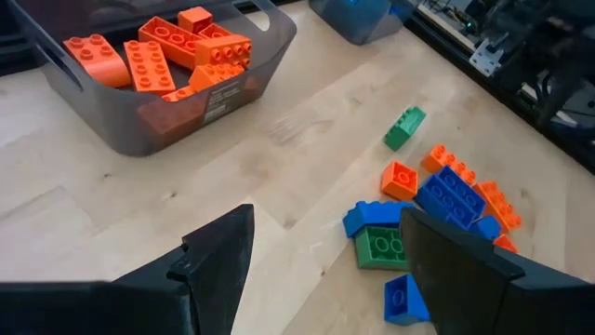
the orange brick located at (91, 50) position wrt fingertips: left 19.3 centimeters / up 6.5 centimeters / forward 18.4 centimeters
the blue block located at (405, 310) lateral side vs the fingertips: right
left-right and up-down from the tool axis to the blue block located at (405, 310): right 7.2 centimeters / down 12.7 centimeters
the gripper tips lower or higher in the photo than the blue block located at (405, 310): higher
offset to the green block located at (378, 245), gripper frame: right 6.1 centimeters / down 10.1 centimeters / forward 13.7 centimeters
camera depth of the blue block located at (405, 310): 23.3 centimeters
